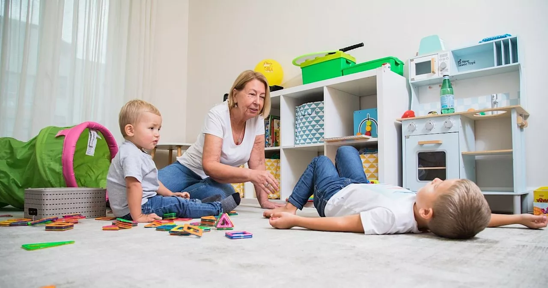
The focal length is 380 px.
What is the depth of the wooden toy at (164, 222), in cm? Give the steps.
Endpoints: (153, 222), (173, 221)
True size ~ 8.6 cm
Size in the image = sqrt((173 - 153)**2 + (222 - 221)**2) = 20 px
Distance from the camera = focal length * true size / size in the image = 380 * 8.6 / 20 = 163.4 cm
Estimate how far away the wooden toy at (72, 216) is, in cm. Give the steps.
Endpoints: (62, 216), (85, 216)
True size ~ 11.2 cm
Size in the image = 85 - 62 = 23 px
Distance from the camera = focal length * true size / size in the image = 380 * 11.2 / 23 = 185.0 cm
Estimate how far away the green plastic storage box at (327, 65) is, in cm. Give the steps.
Endpoints: (301, 76), (354, 59)
True size ~ 39.8 cm
Size in the image = sqrt((354 - 301)**2 + (76 - 59)**2) = 56 px
Distance from the camera = focal length * true size / size in the image = 380 * 39.8 / 56 = 270.1 cm
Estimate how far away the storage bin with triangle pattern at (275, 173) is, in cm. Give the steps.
Endpoints: (272, 158), (274, 199)
True size ~ 32.8 cm
Size in the image = sqrt((274 - 272)**2 + (199 - 158)**2) = 41 px
Distance from the camera = focal length * true size / size in the image = 380 * 32.8 / 41 = 304.0 cm
